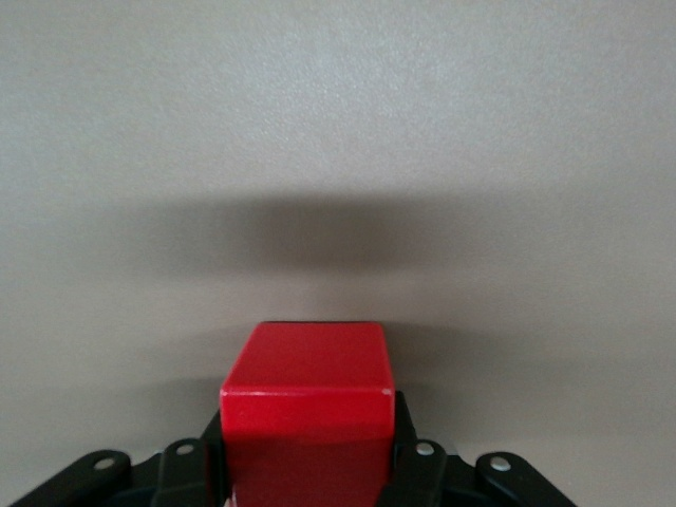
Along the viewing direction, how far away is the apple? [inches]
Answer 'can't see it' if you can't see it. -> can't see it
Determine whether the glossy red block or pixel (189, 252) is closer to the camera. Answer 'can't see it' if you can't see it. -> the glossy red block
